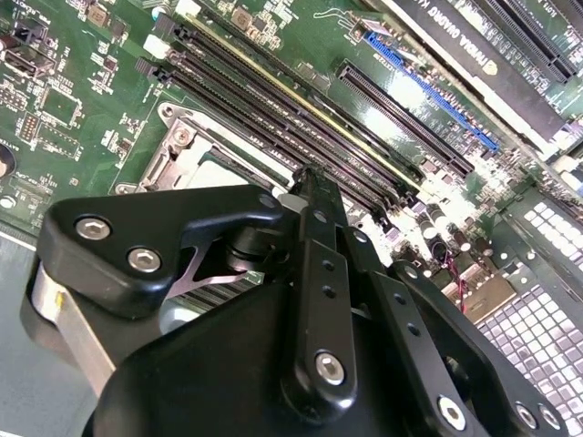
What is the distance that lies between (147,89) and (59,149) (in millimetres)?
63

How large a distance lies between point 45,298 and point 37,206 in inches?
6.67

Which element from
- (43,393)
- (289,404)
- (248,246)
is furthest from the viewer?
(43,393)

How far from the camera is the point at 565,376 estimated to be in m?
0.17

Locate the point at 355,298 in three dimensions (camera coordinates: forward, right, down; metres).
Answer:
(0.104, 0.019, 0.024)

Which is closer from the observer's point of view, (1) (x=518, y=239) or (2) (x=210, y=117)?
(2) (x=210, y=117)

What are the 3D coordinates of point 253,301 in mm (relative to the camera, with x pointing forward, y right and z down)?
(82, -8, 19)

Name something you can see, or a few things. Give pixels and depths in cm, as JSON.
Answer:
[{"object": "socket", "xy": [196, 155], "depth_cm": 18.8}]

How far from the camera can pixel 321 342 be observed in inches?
2.72

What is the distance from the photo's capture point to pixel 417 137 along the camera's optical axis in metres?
0.18

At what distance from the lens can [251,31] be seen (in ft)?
0.54

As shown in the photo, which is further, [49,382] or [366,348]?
[49,382]

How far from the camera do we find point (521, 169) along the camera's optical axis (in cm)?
20.4

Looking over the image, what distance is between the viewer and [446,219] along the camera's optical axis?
211 mm

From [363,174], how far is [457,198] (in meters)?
0.06

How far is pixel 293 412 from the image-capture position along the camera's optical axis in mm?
62

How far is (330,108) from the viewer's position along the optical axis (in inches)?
7.07

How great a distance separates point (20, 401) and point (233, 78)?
0.18m
